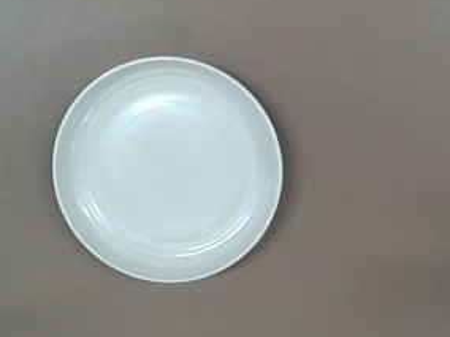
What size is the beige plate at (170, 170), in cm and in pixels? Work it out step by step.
True size ≈ 20.1 cm
Edge pixels: (51, 170), (284, 170)
Size in the image = 284 - 51 = 233 px
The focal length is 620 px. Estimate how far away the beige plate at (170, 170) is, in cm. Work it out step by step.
Distance from the camera = focal length * true size / size in the image = 620 * 20.1 / 233 = 53.5 cm
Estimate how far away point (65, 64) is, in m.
0.54
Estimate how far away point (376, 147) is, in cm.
55.2
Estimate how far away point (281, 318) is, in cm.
57.5
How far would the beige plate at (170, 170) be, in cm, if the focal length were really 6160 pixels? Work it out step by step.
Distance from the camera = focal length * true size / size in the image = 6160 * 20.1 / 233 = 531.4 cm
